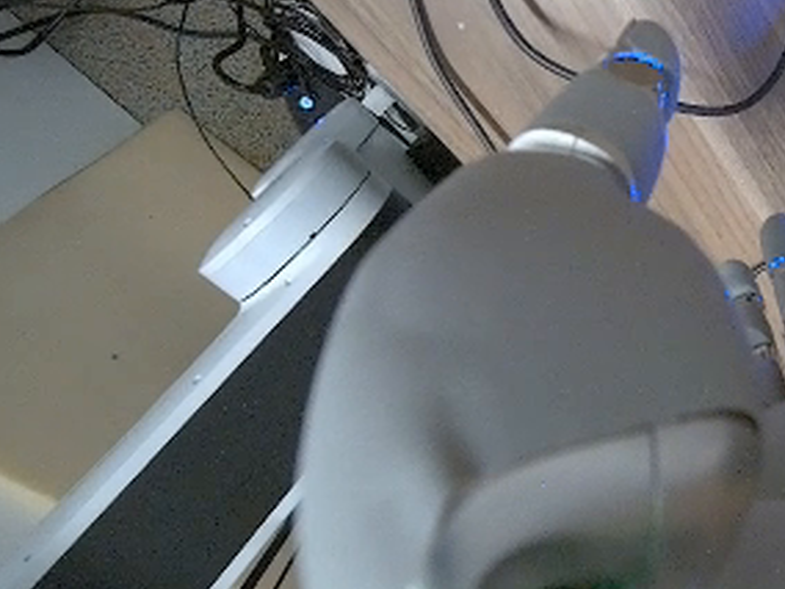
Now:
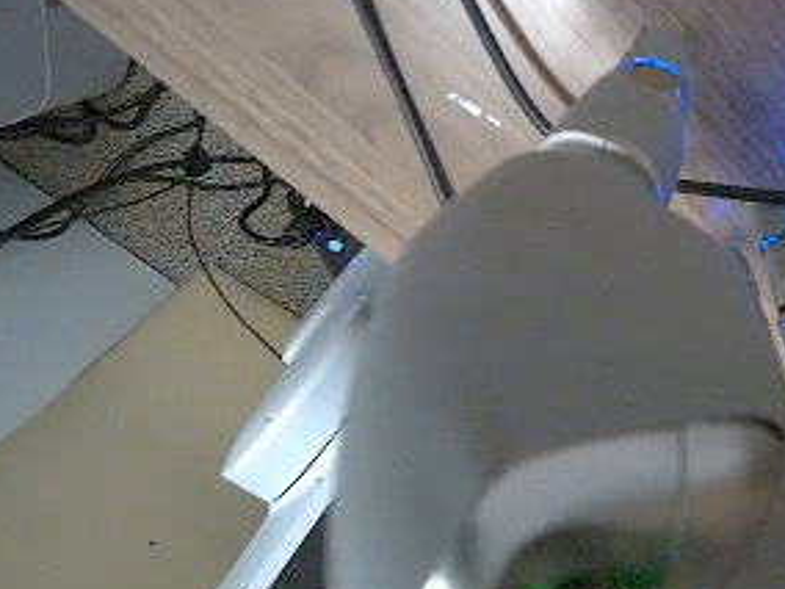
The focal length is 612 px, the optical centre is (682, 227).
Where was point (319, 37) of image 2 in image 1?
out of view
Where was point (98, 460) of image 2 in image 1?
[64, 274]
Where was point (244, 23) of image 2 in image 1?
out of view
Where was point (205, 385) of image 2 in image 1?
[170, 223]
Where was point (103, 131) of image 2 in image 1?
out of view
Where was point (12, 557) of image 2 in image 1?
out of view
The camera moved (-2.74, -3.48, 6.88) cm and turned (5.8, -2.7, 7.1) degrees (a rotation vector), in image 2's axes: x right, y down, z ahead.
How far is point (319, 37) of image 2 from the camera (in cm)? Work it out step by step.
In image 1: out of view, so can't triangulate
Estimated depth ~ 19.4 cm
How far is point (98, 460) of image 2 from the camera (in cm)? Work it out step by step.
In image 1: (64, 274)
Lens distortion: small, but non-square pixels can throw off triangulation
Estimated depth ~ 86.0 cm
